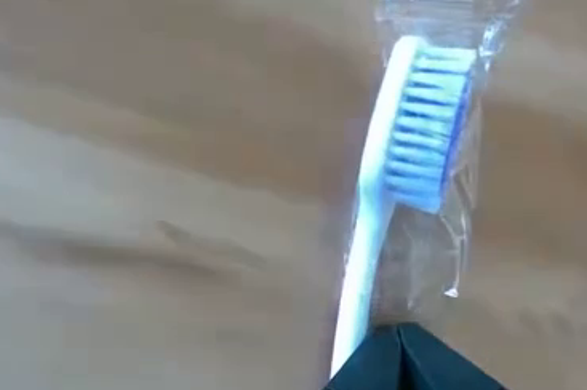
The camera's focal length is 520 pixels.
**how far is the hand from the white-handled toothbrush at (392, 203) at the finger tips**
Approximately 2.9 cm.

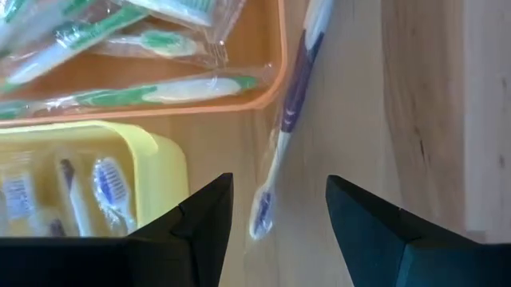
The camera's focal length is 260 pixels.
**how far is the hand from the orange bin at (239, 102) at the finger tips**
Approximately 7.3 cm.

